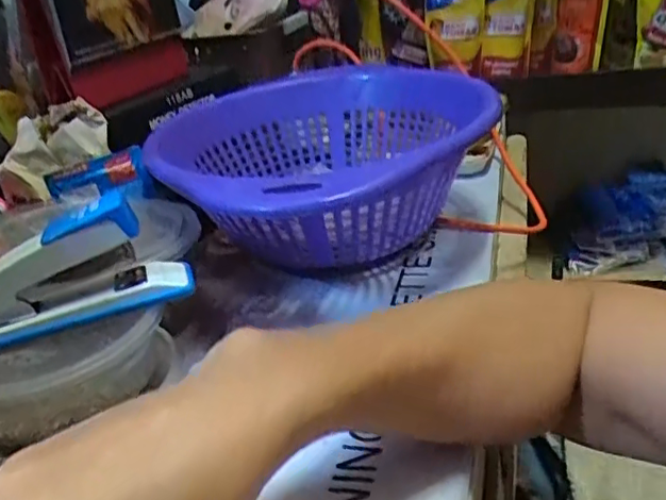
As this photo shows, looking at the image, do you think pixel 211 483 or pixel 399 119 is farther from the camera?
pixel 399 119

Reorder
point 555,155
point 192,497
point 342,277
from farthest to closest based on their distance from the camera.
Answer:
point 555,155 > point 342,277 > point 192,497

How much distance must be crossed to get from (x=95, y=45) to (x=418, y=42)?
0.546 meters

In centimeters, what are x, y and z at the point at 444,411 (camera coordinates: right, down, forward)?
(4.7, 6.9, 27.3)

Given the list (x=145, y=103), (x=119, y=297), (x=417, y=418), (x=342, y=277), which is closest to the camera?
(x=417, y=418)

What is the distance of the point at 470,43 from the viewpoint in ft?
2.831

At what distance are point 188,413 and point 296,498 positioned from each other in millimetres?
113

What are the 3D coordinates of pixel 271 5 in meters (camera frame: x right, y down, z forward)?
(-0.067, -0.267, 0.700)

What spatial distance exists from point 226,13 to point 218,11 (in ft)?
0.061

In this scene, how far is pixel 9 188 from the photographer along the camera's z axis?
19.77 inches

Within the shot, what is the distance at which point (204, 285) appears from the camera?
1.620 feet

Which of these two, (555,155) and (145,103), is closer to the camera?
(145,103)

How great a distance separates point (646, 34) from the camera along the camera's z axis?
750mm

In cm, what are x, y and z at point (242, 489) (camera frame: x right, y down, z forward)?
(-2.7, 7.3, 19.4)

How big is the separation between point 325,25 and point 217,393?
29.79 inches

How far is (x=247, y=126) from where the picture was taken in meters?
0.582

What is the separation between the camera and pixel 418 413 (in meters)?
0.268

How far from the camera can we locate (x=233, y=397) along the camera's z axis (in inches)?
8.08

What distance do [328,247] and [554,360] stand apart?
0.185 meters

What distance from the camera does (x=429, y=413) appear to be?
0.271 m

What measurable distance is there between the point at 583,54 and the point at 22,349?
2.366 feet

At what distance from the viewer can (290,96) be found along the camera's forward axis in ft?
1.939

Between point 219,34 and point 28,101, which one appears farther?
point 219,34
